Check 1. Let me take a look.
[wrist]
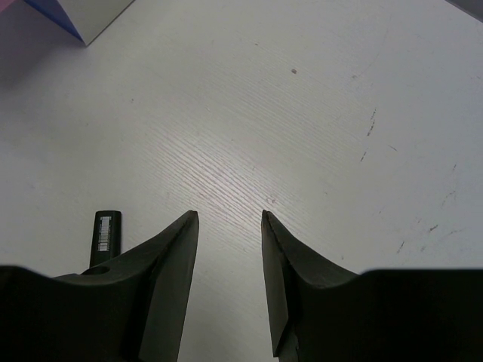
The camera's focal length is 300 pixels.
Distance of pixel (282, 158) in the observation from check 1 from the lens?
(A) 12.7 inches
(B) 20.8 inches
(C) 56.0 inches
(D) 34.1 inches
A
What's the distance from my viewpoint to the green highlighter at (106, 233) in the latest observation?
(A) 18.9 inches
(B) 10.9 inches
B
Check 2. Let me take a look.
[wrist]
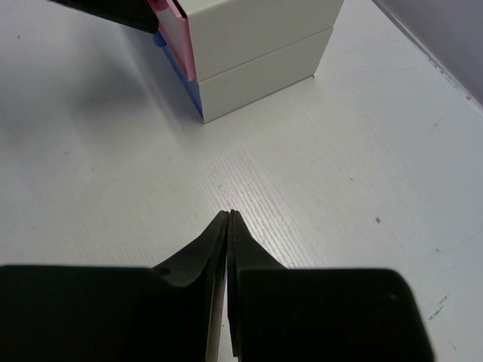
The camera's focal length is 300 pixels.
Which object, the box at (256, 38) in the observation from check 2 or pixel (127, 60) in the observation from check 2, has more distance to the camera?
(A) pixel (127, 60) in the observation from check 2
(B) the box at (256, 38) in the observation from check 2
A
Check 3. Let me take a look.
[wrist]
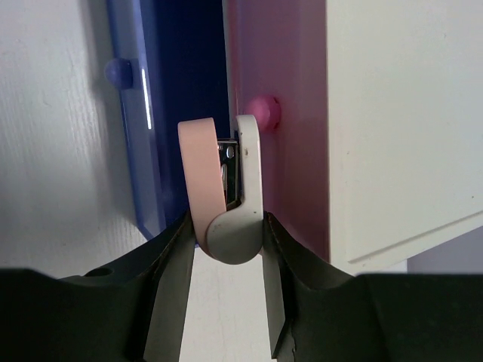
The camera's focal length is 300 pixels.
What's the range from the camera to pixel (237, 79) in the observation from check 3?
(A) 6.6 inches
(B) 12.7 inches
A
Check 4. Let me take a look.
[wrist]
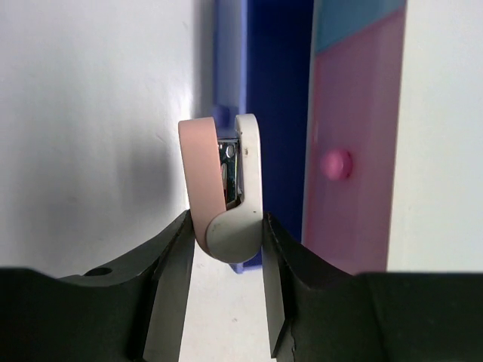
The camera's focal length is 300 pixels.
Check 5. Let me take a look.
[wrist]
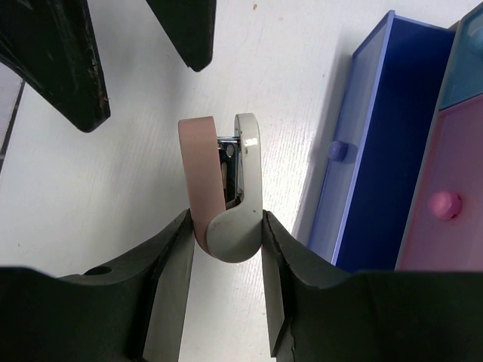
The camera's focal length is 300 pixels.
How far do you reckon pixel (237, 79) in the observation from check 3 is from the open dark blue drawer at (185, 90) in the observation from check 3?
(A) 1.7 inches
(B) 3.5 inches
B
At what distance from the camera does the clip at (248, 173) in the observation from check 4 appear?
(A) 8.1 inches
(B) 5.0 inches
B
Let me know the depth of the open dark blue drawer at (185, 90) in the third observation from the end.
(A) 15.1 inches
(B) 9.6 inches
B
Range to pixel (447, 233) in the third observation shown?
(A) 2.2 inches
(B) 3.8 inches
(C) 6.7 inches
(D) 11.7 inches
C
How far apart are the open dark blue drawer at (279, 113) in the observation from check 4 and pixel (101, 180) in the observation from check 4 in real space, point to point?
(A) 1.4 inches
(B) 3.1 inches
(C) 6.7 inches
C
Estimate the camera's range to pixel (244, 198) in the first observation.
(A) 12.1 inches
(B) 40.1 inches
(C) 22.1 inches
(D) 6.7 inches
A
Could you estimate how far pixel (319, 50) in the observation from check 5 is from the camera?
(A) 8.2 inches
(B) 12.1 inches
B
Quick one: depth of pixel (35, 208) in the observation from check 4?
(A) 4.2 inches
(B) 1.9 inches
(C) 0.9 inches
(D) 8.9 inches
D
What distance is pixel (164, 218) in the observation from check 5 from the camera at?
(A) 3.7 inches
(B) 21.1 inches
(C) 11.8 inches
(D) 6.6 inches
C
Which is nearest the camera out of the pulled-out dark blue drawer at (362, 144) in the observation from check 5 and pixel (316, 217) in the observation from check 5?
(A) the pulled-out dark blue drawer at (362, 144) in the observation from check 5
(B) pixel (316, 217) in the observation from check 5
A
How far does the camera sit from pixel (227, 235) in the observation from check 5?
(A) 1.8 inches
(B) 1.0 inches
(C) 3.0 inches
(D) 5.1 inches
D
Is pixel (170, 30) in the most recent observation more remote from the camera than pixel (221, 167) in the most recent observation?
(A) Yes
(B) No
A
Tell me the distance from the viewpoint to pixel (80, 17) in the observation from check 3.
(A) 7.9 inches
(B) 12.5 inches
A
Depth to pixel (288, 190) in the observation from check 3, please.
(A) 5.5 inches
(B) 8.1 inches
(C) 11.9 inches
A
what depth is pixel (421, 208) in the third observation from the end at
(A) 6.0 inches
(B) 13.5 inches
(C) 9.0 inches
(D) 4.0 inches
A
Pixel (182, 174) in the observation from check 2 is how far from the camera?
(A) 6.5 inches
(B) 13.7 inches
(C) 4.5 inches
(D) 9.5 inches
B
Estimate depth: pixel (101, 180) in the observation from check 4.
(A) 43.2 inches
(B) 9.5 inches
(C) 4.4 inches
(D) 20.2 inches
B
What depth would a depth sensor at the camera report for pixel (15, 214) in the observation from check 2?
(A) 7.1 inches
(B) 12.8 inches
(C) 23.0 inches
B
